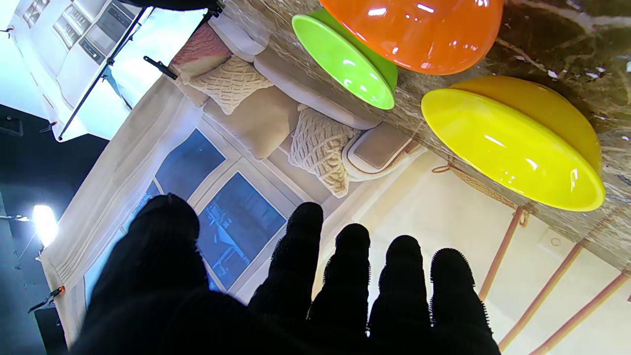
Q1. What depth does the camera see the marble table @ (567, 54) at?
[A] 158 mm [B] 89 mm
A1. A

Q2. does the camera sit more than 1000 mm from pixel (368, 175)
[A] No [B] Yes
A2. A

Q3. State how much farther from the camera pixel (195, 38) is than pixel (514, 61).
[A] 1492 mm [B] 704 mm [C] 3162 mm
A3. B

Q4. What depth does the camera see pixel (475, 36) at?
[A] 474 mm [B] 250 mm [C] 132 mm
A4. C

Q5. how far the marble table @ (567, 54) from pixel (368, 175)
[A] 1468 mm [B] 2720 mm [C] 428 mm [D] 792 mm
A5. C

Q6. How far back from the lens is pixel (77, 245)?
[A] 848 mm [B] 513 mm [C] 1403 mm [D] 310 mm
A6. A

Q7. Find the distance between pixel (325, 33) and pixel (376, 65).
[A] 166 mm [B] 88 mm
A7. B

